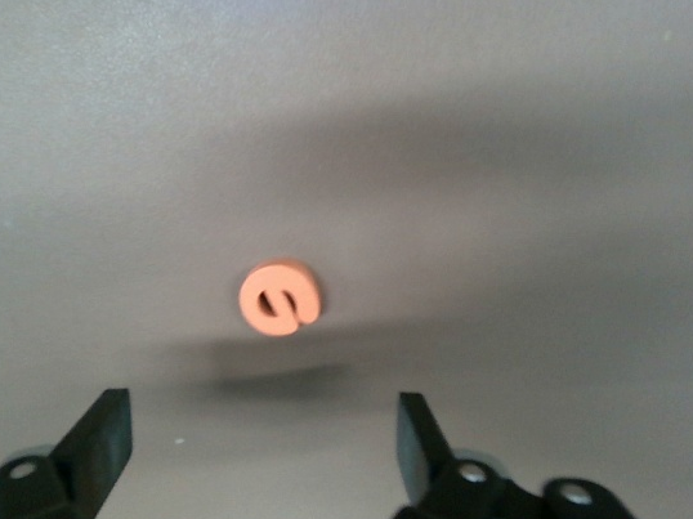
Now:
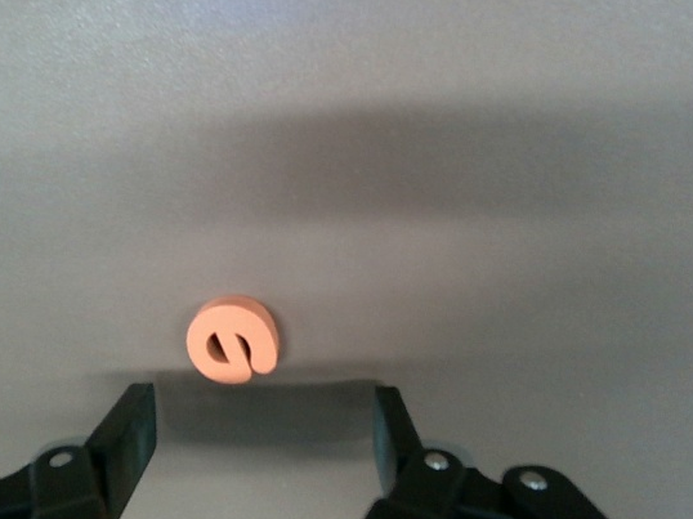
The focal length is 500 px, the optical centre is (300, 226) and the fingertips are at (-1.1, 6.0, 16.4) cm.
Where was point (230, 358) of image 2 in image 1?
[278, 312]
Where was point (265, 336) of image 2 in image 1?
[309, 291]
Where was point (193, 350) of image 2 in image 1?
[245, 308]
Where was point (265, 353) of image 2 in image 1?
[309, 306]
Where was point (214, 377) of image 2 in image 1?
[264, 330]
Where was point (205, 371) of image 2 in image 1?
[256, 325]
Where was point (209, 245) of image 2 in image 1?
[252, 216]
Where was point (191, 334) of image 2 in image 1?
[243, 293]
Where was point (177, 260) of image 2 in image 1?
[225, 232]
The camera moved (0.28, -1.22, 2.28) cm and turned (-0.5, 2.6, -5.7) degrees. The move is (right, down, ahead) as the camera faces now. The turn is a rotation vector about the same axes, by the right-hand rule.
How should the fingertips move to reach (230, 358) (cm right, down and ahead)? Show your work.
In image 1: (278, 312)
Lens distortion: small
With the camera's turn undone = (278, 312) rotated by (0.5, -2.6, 5.7) degrees = (247, 304)
Disparity in y = 304 - 358 = -54 px
Pixels from centre = 304 - 226 = 78 px
Depth = (focal length * move down - pixels from centre * move ahead) / disparity = (500 * (-1.22) - 78 * 2.28) / (-54) = (-610 - 177.84) / (-54) = -787.84 / (-54) = 14.6 cm
Right of the camera = (x - centre x) * depth / focal length = (230 - 300) * 14.6 / 500 = -2.0 cm
Down from the camera = (y - centre y) * depth / focal length = (358 - 226) * 14.6 / 500 = 3.9 cm
Offset = (right, down, depth) - fingertips = (-2.0, 3.9, 14.6) - (-1.1, 6.0, 16.4) = (-0.9, -2.1, -1.8) cm
Between the fingers? no
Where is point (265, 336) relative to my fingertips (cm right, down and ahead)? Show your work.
In image 1: (309, 291)
Lens distortion: small
With the camera's turn undone = (309, 291) rotated by (0.5, -2.6, 5.7) degrees = (280, 286)
Disparity in y = 286 - 336 = -50 px
Pixels from centre = 286 - 226 = 60 px
Depth = (focal length * move down - pixels from centre * move ahead) / disparity = (500 * (-1.22) - 60 * 2.28) / (-50) = (-610 - 136.8) / (-50) = -746.8 / (-50) = 14.9 cm
Right of the camera = (x - centre x) * depth / focal length = (265 - 300) * 14.9 / 500 = -1.0 cm
Down from the camera = (y - centre y) * depth / focal length = (336 - 226) * 14.9 / 500 = 3.3 cm
Offset = (right, down, depth) - fingertips = (-1.0, 3.3, 14.9) - (-1.1, 6.0, 16.4) = (0.1, -2.7, -1.5) cm
Between the fingers? no
